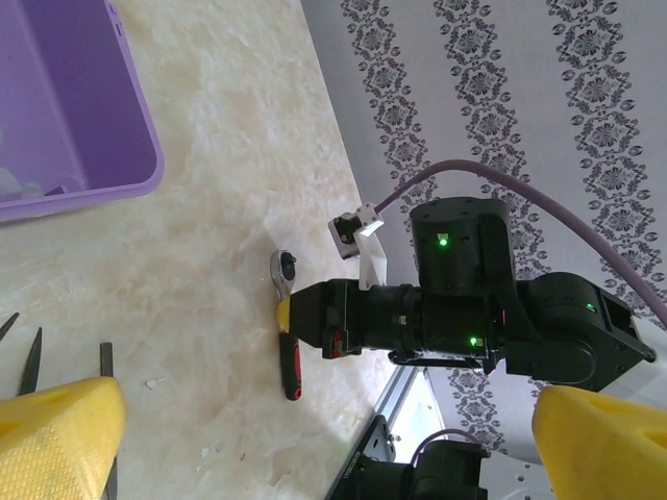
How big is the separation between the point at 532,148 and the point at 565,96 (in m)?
0.075

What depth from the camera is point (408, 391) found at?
66.1cm

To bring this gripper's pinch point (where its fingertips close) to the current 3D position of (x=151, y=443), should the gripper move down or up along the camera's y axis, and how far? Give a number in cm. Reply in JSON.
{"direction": "down", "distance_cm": 9.5}

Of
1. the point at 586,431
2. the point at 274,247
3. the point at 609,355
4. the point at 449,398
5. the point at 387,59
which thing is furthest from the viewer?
the point at 449,398

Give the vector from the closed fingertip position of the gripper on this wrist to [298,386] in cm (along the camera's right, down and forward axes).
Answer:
(-2.9, 9.9, 31.4)

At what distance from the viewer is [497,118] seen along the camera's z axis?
0.581 m

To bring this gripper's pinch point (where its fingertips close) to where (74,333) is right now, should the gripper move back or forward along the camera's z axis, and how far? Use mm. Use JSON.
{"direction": "forward", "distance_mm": 154}

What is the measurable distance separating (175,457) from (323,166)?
1.294 ft

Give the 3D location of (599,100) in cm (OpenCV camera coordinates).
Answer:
(35.2, -19.7, 52.2)

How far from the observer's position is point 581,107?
1.751ft

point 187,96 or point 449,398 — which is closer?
point 187,96

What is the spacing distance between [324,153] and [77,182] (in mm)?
359

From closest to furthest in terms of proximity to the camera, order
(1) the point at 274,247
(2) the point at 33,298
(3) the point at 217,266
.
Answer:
(2) the point at 33,298
(3) the point at 217,266
(1) the point at 274,247

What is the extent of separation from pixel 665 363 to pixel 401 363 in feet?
0.607

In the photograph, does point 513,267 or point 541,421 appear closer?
point 541,421

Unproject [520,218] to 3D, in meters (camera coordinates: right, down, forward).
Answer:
(0.287, -0.052, 0.603)

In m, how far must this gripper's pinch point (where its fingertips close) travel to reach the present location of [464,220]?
0.215

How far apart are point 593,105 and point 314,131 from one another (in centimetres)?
36.6

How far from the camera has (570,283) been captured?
0.998ft

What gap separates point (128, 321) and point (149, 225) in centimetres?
7.4

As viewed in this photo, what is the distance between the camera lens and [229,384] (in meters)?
0.346

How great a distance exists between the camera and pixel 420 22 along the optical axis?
1.934 ft

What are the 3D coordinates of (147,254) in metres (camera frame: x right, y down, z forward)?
(-0.132, 0.001, 0.301)

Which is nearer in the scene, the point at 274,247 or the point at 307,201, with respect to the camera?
the point at 274,247

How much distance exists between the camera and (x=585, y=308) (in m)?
0.278

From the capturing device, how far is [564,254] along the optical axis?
59.1 centimetres

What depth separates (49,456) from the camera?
0.231 feet
